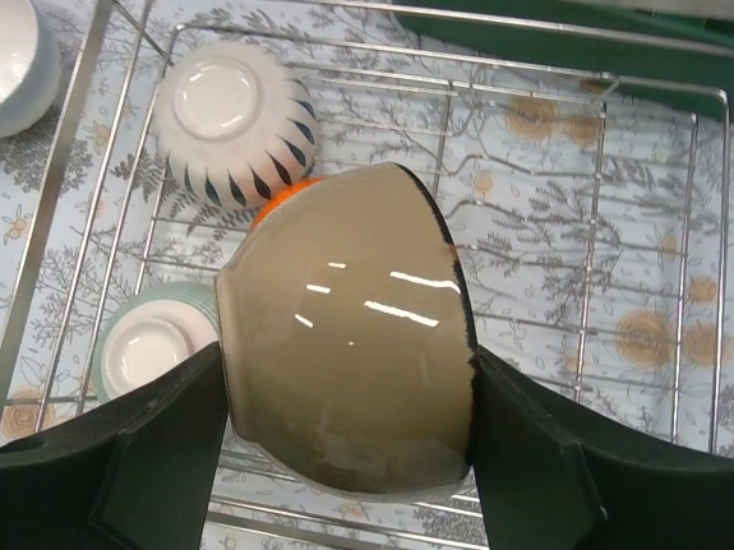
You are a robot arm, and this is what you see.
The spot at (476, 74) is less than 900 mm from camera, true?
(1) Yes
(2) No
1
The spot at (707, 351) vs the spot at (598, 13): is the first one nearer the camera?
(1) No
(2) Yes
1
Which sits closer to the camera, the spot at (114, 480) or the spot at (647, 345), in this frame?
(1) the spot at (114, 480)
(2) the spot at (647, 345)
1
